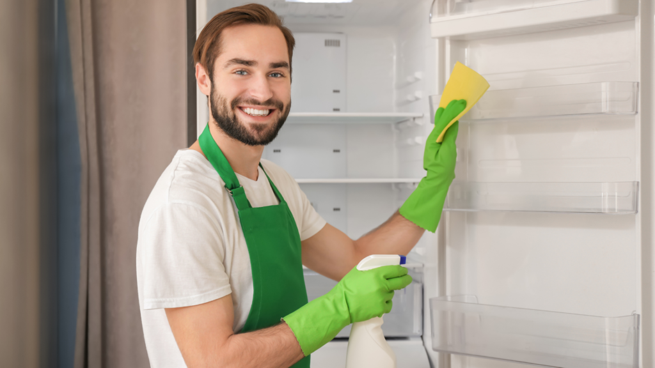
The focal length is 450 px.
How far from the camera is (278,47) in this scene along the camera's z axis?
1.09 m

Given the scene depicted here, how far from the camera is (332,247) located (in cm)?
135

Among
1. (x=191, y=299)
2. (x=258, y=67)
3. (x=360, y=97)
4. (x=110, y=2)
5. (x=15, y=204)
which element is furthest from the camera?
(x=360, y=97)

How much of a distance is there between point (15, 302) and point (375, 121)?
1320 mm

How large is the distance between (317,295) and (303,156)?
56 centimetres

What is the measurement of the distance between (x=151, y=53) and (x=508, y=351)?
148 cm

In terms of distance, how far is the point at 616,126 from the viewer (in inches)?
46.4

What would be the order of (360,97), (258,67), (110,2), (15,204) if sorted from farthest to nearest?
(360,97), (110,2), (15,204), (258,67)

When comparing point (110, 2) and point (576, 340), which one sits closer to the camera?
point (576, 340)

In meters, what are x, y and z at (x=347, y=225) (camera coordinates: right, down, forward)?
(0.08, 0.17, 1.87)

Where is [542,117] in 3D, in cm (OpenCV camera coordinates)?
(59, -18, 122)

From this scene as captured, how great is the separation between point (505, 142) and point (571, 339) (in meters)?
0.57

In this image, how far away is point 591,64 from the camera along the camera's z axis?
1.22 meters

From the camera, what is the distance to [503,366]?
54.1 inches

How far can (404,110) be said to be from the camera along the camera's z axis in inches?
70.3

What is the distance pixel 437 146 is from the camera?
1.33m

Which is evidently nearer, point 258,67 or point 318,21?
point 258,67

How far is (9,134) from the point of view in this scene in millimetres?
1260

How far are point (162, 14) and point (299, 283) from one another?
3.48 ft

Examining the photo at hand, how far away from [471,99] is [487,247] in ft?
1.51

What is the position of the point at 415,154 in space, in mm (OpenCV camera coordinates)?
(329, -109, 1673)

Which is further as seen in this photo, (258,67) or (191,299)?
(258,67)

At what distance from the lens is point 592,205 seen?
1.15m
